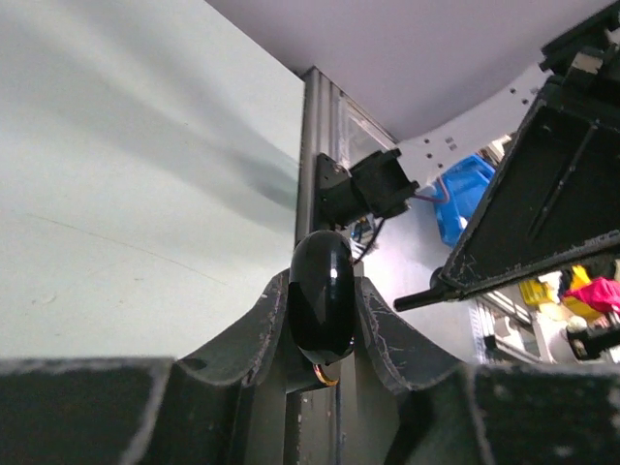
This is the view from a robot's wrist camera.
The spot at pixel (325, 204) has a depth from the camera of 61.4 cm.
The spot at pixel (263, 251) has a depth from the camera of 51.6 cm.
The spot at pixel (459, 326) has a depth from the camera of 79.9 cm.
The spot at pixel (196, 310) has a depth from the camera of 41.9 cm.
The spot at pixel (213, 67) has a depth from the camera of 58.7 cm.
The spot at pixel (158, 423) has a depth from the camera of 4.0 cm.
